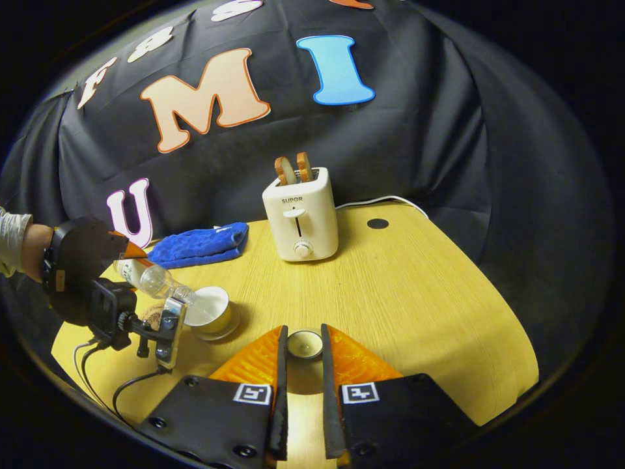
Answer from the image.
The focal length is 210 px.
What's the distance to point (456, 322) from the camera position (cm)? Number only. Answer: 21.3
Can you see the folded blue cloth? Reply YES or NO. Answer: YES
Point to a white toaster, then give the depth in cm. Answer "NOT_FOUND" if you can't see it. Answer: (301, 219), 36.9 centimetres
Along the viewing direction, how far away is the yellow wooden table at pixel (408, 306) (cm)? Number only. Answer "NOT_FOUND" if you can't see it. Answer: 26.7
